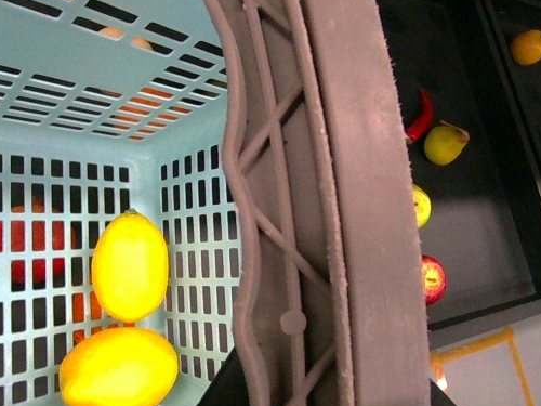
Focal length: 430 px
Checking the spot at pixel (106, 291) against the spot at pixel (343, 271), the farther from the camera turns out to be the spot at pixel (106, 291).
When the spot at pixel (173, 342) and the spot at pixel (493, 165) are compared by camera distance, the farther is the spot at pixel (493, 165).
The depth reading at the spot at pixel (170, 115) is 30.1 centimetres.
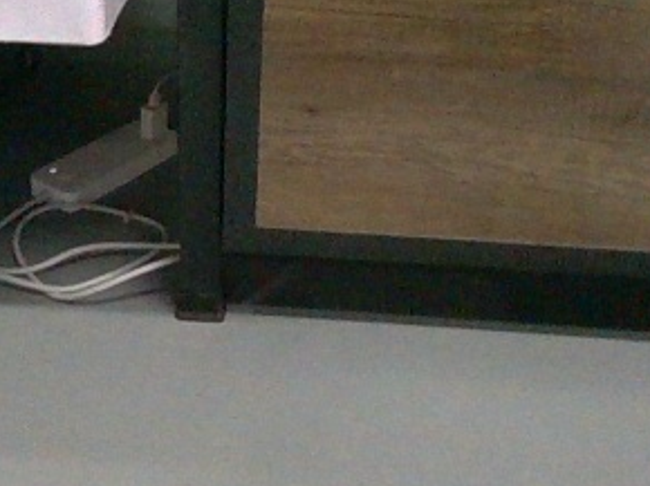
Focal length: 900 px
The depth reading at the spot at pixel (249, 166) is 83.5 centimetres.
